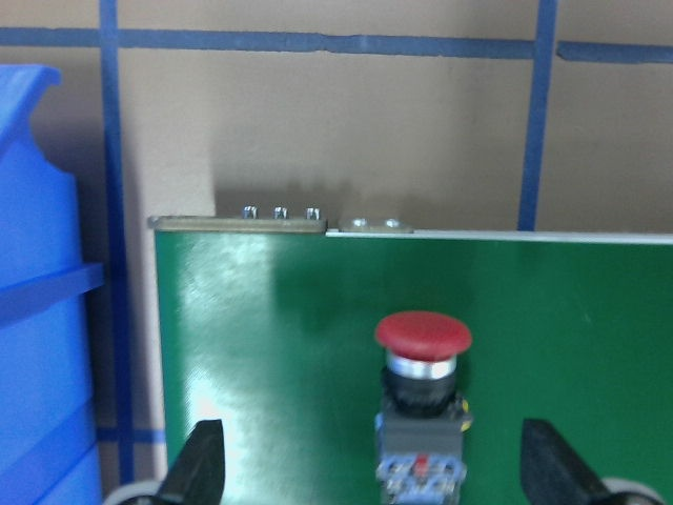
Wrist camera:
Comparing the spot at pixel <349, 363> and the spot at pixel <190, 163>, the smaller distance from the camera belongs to the spot at pixel <349, 363>.
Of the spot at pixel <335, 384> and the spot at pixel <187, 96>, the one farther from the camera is the spot at pixel <187, 96>.
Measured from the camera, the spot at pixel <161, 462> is 13.0 inches away.
